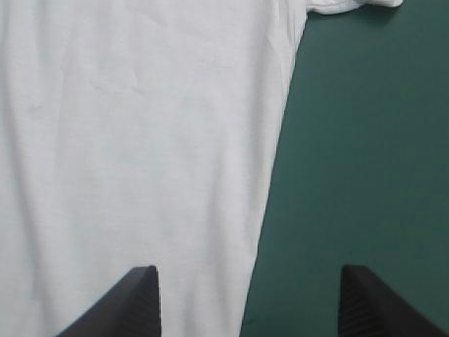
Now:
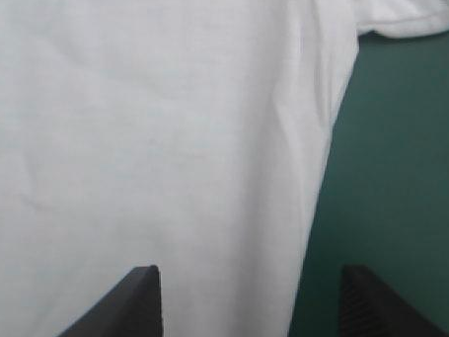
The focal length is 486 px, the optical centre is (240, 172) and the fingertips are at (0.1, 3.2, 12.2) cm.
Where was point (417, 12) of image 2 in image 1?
[333, 1]
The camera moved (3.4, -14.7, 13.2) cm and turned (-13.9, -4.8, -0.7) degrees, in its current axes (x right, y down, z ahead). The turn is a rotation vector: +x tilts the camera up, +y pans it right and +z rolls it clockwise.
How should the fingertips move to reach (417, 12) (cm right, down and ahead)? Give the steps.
In image 1: (333, 1)
Lens distortion: small
Corrected for the turn = (333, 1) rotated by (13.9, 4.8, 0.7) degrees = (395, -151)
Disparity in y = -151 - 12 = -163 px
Pixels from centre = -151 - 172 = -323 px
Depth = (focal length * move down - pixels from centre * move ahead) / disparity = (486 * (-14.7) - (-323) * 13.2) / (-163) = (-7144.2 - (-4263.6)) / (-163) = -2880.6 / (-163) = 17.7 cm
Right of the camera = (x - centre x) * depth / focal length = (417 - 240) * 17.7 / 486 = 6.4 cm
Down from the camera = (y - centre y) * depth / focal length = (12 - 172) * 17.7 / 486 = -5.8 cm
From the fingertips = (right, down, depth) - fingertips = (6.4, -5.8, 17.7) - (0.1, 3.2, 12.2) = (6.3, -9.0, 5.5) cm
Between the fingers? no
